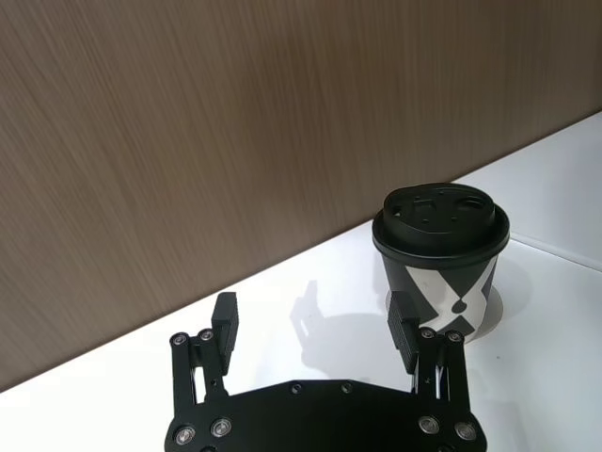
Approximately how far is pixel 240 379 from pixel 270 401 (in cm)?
17.7

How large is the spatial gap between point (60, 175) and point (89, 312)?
13.5cm

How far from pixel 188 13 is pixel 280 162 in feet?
0.501

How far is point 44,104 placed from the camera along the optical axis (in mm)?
272

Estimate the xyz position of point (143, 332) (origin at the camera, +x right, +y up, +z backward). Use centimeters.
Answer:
(-15.0, -10.1, -35.3)

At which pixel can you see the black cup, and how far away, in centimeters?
[439,257], 22.0 centimeters

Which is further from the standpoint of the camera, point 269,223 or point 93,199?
point 269,223

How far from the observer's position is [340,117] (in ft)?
1.288

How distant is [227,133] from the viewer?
0.343 m

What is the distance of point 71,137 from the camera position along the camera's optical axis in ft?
0.944

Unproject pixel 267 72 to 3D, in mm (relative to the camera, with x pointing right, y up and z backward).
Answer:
(-30, 142, -339)

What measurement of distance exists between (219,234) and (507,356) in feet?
0.891

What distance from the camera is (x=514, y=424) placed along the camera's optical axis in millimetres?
212

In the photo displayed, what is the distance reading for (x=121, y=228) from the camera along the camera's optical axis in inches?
13.11

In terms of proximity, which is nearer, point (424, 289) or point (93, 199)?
point (424, 289)

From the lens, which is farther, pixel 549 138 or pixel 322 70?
pixel 549 138

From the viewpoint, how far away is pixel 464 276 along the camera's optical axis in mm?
231

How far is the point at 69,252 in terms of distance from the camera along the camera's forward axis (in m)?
0.320
